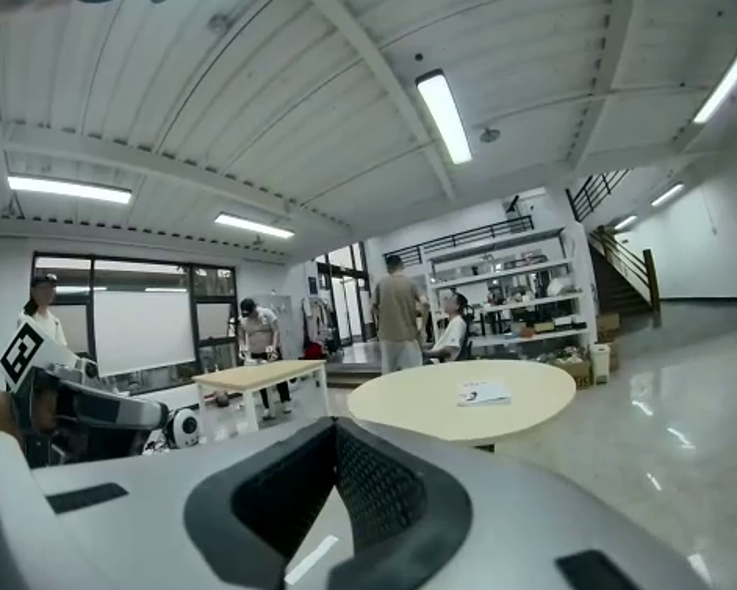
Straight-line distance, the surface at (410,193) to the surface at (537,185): 6.1 feet.
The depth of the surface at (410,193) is 11.0 feet.
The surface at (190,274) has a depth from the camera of 11.3 feet.
